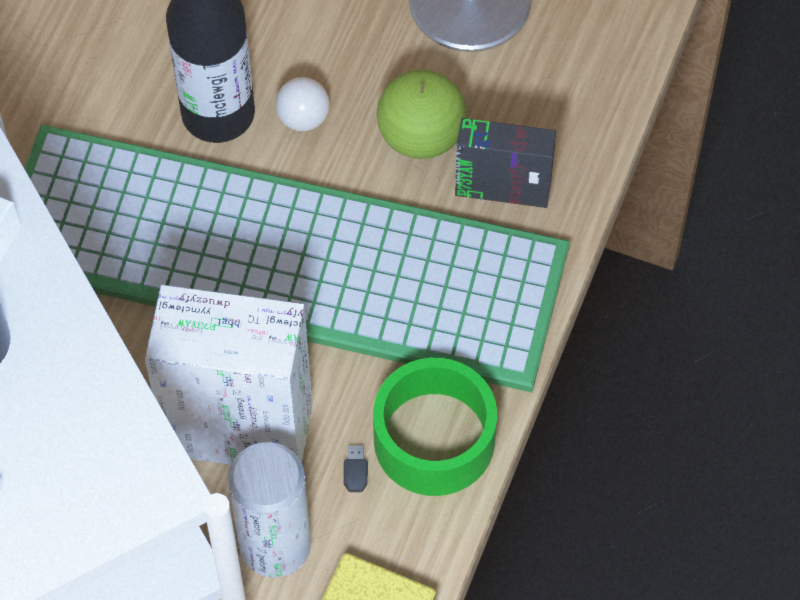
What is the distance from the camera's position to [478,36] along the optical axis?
2.013m

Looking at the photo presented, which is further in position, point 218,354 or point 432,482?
point 432,482

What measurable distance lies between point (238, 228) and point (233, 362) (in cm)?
24.3

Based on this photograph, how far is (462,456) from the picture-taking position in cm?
180.0

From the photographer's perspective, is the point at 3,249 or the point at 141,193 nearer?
the point at 3,249

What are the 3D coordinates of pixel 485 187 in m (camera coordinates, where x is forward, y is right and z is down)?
(1.934, 0.067, -0.088)

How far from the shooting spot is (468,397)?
1.857 meters

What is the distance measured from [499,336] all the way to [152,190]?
30.0 cm

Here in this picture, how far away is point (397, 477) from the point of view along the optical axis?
6.004ft

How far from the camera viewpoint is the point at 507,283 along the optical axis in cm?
190.0

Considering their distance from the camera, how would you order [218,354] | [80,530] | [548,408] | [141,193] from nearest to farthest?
1. [80,530]
2. [218,354]
3. [141,193]
4. [548,408]

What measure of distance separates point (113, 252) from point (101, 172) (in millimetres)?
73

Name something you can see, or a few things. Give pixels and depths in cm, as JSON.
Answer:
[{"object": "ball", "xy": [302, 104], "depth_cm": 194.7}, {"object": "box", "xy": [230, 371], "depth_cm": 169.9}]

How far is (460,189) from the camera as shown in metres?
1.943

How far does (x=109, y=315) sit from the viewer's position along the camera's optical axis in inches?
75.09

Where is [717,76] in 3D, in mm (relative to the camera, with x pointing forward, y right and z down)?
(2755, 355, -250)

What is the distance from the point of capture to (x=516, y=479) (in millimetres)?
2534

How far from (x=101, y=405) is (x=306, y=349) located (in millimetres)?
256
